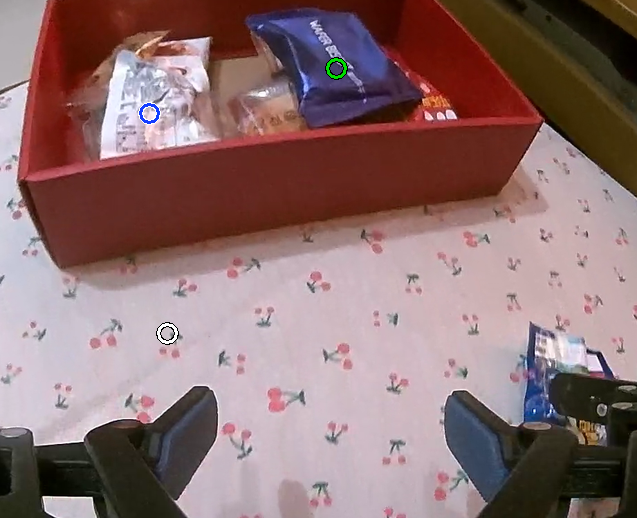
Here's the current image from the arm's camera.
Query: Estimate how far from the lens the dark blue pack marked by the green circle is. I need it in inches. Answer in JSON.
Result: {"answer_in": 11.4}
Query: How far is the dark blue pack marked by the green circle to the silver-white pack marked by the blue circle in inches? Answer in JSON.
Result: {"answer_in": 4.5}
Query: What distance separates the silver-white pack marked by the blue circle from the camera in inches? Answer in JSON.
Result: {"answer_in": 9.4}
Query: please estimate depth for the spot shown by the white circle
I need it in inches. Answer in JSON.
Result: {"answer_in": 9.6}
